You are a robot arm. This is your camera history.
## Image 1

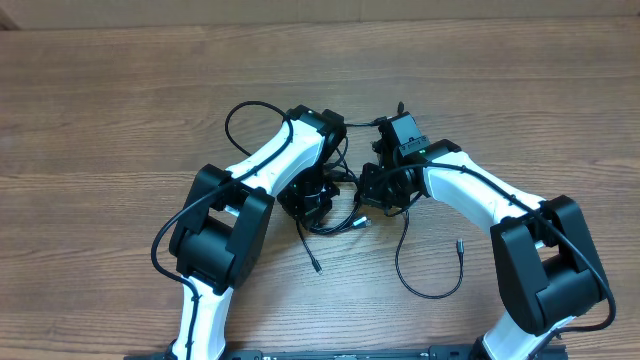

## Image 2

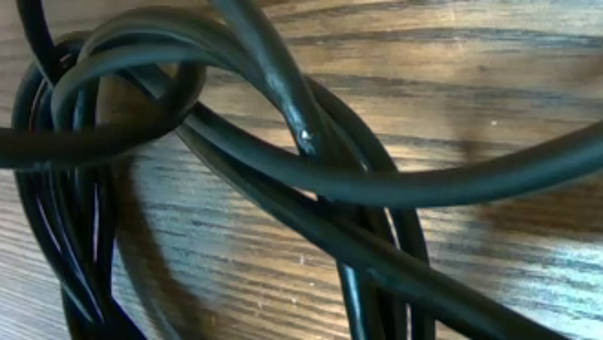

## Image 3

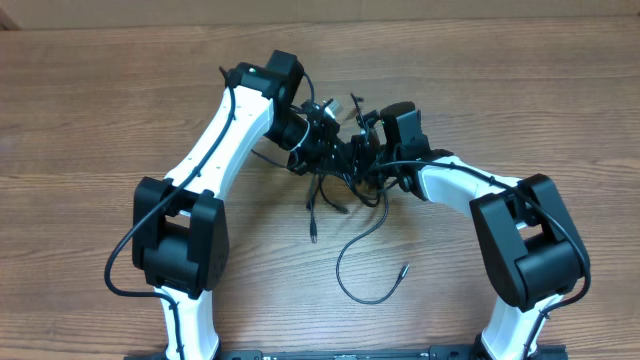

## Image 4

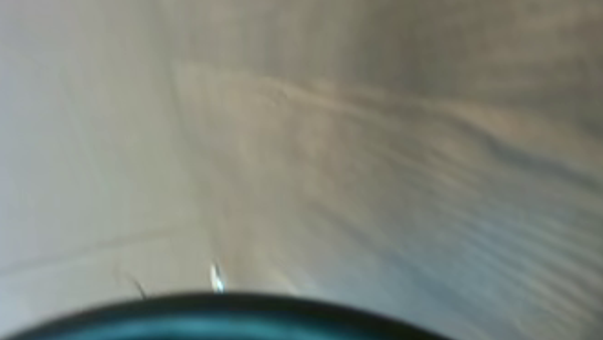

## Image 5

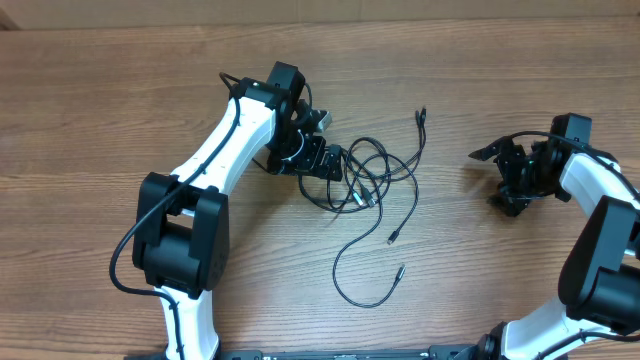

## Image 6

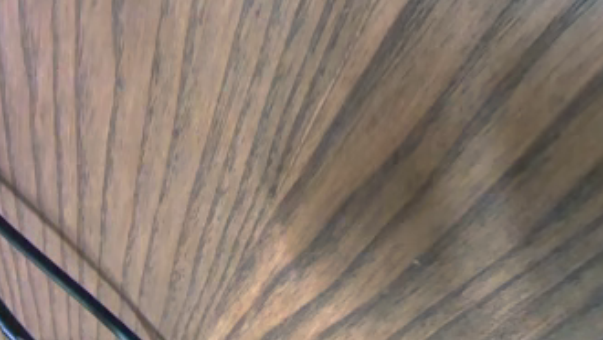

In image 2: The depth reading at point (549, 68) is 87 mm.
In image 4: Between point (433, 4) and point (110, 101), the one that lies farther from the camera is point (110, 101).
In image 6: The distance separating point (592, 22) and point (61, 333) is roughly 248 mm.
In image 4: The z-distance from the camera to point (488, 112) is 166 mm.
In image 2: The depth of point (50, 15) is 164 mm.
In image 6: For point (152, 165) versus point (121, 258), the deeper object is point (121, 258).
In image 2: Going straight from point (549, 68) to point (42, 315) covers 224 mm.
